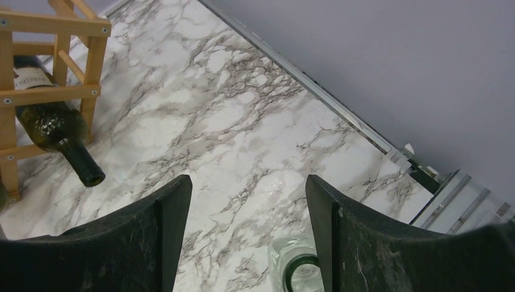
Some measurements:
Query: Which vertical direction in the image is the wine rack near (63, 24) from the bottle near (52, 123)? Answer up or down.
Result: up
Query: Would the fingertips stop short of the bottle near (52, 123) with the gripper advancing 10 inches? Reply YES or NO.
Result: NO
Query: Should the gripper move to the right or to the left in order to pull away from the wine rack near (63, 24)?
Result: right
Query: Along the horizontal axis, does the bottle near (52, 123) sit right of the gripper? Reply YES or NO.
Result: NO
